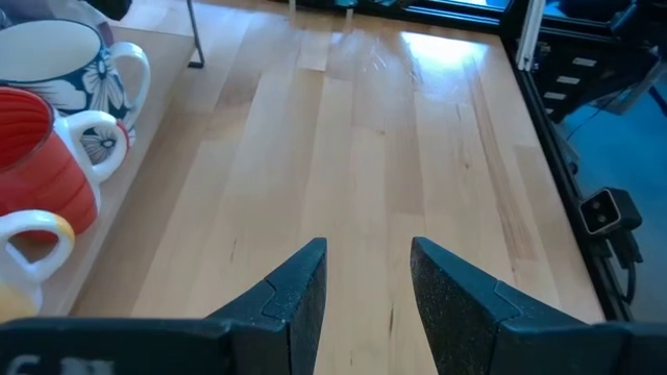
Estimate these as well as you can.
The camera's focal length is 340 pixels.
> In the gripper's own frame, what is the left/right and up/down move toward the glossy blue floral mug at (56, 57)?
left: 23.0 cm and up: 6.4 cm
> Going 10 cm along the direction the fingers point: short of the glossy blue floral mug at (56, 57) still? Reply YES or NO.
YES
